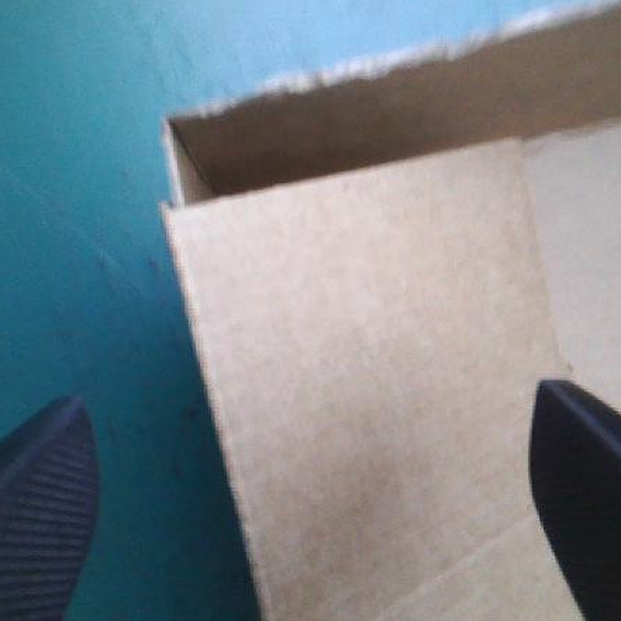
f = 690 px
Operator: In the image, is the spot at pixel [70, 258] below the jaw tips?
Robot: no
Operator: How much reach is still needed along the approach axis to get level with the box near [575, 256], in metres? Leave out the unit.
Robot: 0.12
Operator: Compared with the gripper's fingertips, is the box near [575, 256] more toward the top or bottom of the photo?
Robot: top
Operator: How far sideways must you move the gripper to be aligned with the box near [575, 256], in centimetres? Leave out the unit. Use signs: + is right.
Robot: +9
